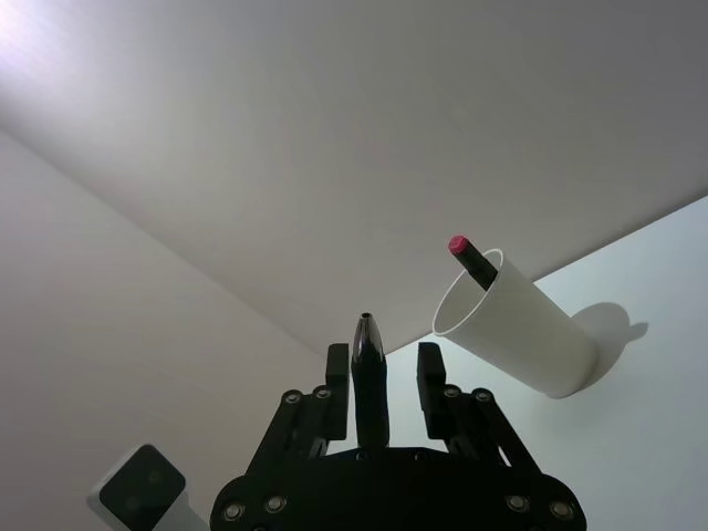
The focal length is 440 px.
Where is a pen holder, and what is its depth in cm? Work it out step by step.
Location: (510, 325)
Opposite edges: (456, 280), (572, 393)
Size in the image = sqrt((572 - 456)**2 + (393 - 280)**2) = 162 px
Actual size ~ 13.0 cm
Distance = focal length * actual size / size in the image = 440 * 13.0 / 162 = 35.3 cm
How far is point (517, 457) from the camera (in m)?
0.127
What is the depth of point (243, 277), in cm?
96.8
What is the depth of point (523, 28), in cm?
33.2
